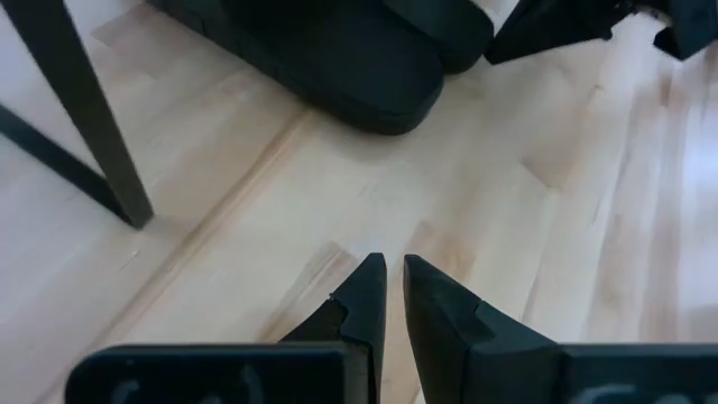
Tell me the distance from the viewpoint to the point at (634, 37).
About 45.5cm.
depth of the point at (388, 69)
About 25.6cm.
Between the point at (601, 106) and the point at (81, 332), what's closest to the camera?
The point at (81, 332).
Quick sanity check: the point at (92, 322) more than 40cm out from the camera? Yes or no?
No.
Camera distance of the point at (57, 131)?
About 19.5cm.
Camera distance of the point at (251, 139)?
About 23.0cm.
